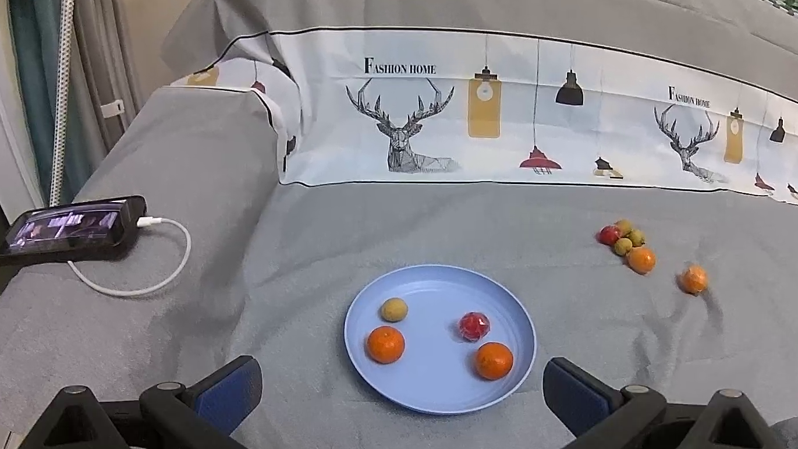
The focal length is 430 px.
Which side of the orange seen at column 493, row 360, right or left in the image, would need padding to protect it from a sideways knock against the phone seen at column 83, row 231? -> Left
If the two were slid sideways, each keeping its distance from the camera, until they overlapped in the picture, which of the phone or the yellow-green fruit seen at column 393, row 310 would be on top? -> The phone
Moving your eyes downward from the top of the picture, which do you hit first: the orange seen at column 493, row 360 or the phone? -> The phone
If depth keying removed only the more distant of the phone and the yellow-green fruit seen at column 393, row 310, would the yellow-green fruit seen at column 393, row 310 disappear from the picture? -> Yes
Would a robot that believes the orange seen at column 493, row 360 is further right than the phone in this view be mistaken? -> No
